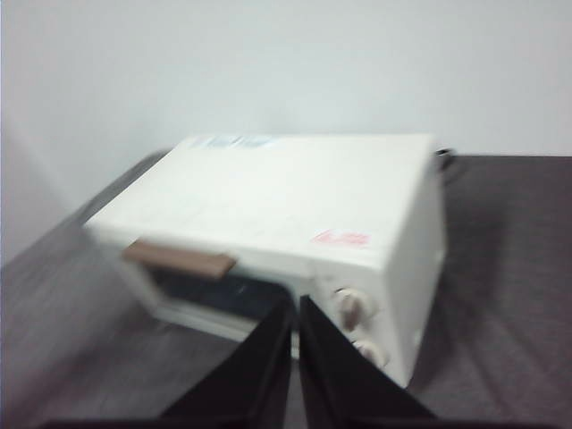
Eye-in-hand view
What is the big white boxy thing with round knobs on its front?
A toaster oven
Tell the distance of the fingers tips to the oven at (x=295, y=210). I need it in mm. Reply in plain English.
approx 266 millimeters
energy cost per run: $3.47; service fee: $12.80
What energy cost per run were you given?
The energy cost per run is $3.47.
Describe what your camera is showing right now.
A white toaster oven with knobs on its front sits on a dark grey surface against a pale wall, with dark gripper jaws at the bottom of the view.
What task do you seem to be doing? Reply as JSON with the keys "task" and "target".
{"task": "approaching or operating an appliance", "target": "white toaster oven"}
